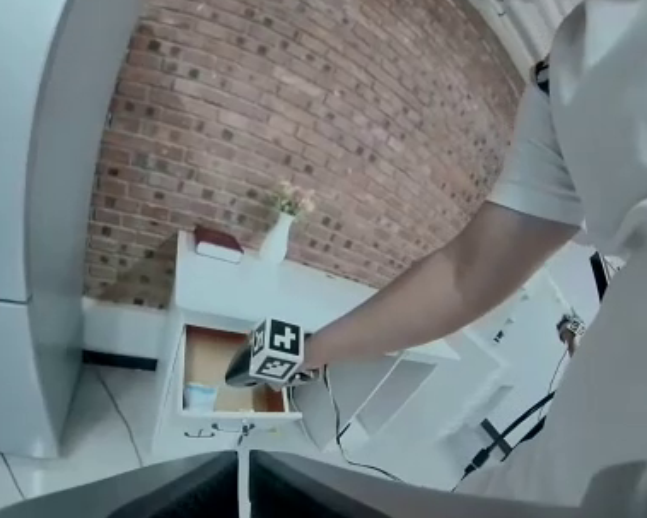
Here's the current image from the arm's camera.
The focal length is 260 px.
Judge whether point x=94, y=325 lies more than 50 cm away from the camera. Return a boolean.
Answer:
true
What's the depth to point x=87, y=390?
Answer:
about 81.5 cm
Distance of point x=410, y=476 from the lens?
Answer:
about 144.5 cm
depth from camera for point x=123, y=294
Answer:
about 103.7 cm
